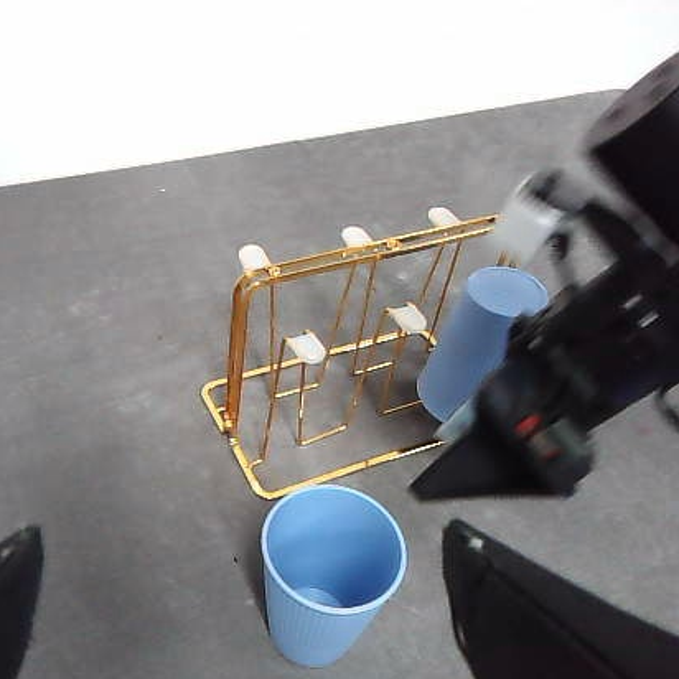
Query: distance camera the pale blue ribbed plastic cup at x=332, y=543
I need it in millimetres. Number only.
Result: 489
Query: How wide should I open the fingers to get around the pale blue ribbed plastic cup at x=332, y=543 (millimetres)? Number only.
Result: 79
